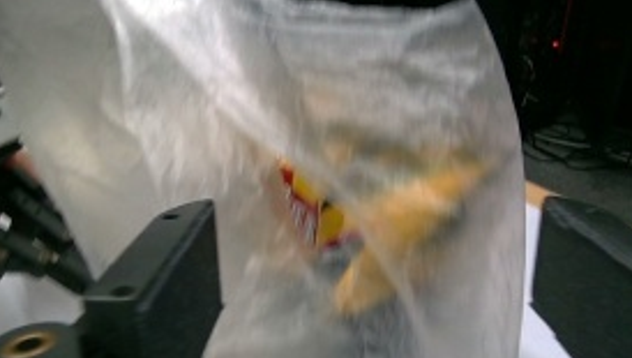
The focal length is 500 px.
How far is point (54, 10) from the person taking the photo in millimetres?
203

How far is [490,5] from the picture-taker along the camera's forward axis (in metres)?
1.626

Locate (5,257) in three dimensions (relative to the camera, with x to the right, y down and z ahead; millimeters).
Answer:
(-182, 46, 299)

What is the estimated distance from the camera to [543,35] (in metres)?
1.863

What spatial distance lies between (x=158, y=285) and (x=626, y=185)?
1.916 m

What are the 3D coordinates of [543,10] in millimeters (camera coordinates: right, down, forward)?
(835, -617, 1820)

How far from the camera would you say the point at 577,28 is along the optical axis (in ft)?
5.989

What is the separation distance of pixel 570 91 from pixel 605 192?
499 mm

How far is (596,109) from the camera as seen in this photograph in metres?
1.732

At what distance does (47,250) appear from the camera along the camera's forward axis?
0.316 meters

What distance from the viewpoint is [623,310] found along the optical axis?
69 millimetres

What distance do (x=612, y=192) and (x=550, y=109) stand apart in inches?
18.69

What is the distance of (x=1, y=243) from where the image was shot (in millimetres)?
297

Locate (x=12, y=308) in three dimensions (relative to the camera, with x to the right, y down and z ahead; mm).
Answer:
(-234, 100, 391)

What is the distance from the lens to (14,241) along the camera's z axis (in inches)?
11.96

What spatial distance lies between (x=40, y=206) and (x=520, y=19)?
1825 millimetres
